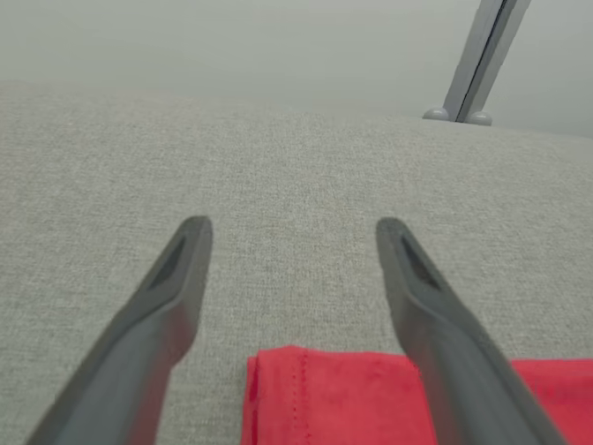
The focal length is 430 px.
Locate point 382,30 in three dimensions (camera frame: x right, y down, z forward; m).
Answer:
(0.119, -0.265, 0.580)

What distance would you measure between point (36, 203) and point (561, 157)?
37.0 centimetres

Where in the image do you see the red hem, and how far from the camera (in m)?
(343, 426), 0.144 m

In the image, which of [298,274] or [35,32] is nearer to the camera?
[298,274]

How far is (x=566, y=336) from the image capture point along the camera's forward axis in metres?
0.195

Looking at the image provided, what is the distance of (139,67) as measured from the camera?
2.065ft

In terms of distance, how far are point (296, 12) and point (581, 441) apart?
560mm

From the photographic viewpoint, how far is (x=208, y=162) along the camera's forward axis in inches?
10.86

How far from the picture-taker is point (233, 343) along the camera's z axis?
18.0 cm

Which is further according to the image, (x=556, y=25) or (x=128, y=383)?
(x=556, y=25)

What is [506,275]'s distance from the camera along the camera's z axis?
0.220 meters

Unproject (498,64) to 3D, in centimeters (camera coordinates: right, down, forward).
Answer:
(29.5, -23.1, 61.1)

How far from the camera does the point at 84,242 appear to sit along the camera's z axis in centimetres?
21.3

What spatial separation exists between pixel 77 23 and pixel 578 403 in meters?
0.688

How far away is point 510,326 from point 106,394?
18.4 centimetres

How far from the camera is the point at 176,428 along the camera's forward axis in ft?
0.506

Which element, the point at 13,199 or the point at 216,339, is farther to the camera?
the point at 13,199

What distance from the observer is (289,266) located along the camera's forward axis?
212 mm
